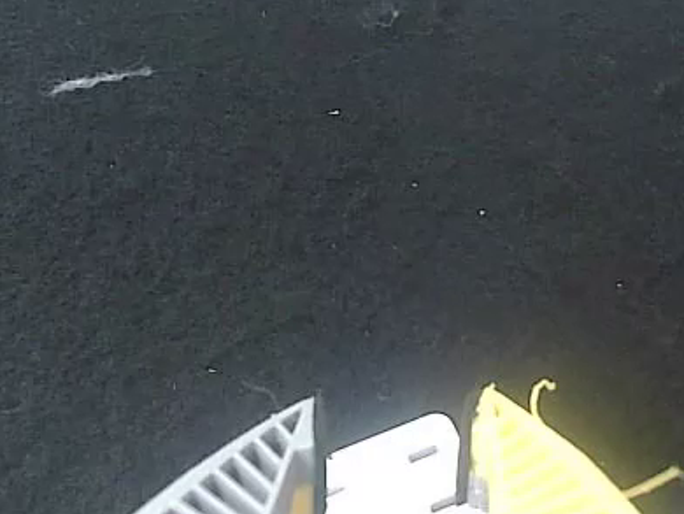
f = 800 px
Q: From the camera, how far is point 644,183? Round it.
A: Approximately 0.24 m
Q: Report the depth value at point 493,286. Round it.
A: Approximately 0.22 m
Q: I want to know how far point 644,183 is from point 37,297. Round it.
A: Approximately 0.18 m
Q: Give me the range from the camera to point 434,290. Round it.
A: Approximately 0.22 m
